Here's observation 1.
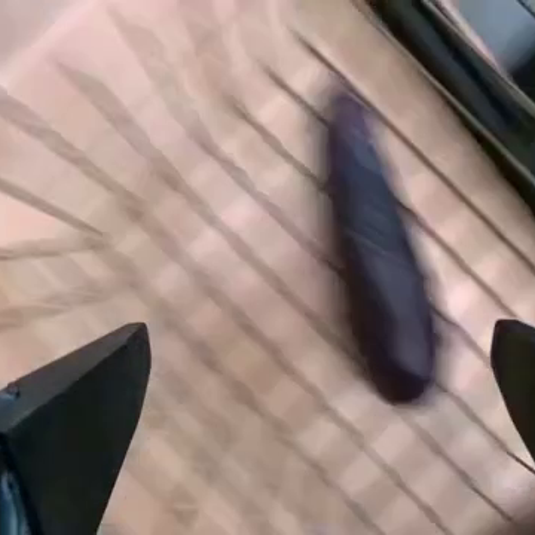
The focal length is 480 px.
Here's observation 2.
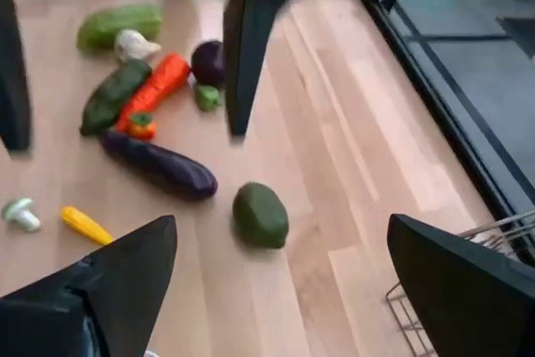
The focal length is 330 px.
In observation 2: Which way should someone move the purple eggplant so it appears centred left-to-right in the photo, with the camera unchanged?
right
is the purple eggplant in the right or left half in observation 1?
right
